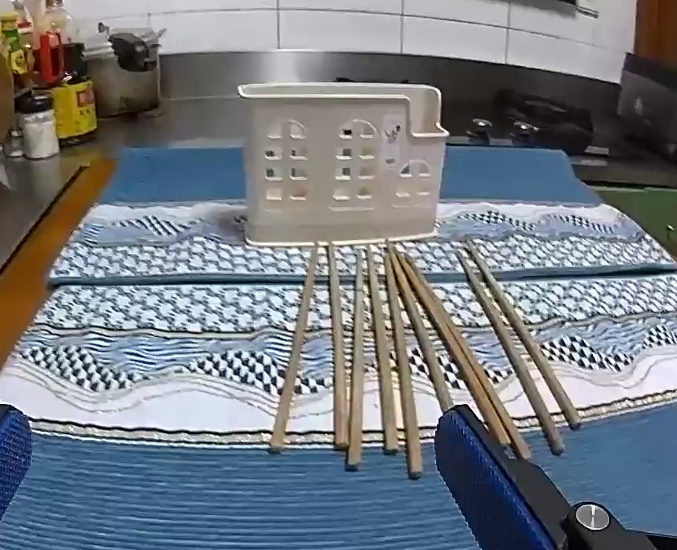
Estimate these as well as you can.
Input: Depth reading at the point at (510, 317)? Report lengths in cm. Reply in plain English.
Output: 39.4 centimetres or so.
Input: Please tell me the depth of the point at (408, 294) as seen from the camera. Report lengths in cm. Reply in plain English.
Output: Looks like 40.8 centimetres.
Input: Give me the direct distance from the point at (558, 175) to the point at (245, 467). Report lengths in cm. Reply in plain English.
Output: Somewhere around 63.1 centimetres.
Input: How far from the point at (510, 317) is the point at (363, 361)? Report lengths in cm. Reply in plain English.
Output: Around 13.7 centimetres, point to point.
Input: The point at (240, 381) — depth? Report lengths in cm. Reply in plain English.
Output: It's roughly 31.5 centimetres from the lens.
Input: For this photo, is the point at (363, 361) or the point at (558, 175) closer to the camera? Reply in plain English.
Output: The point at (363, 361).
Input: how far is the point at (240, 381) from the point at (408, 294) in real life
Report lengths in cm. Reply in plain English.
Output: 16.1 centimetres or so.
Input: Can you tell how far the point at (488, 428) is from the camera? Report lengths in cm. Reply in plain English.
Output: Depth: 29.5 centimetres.
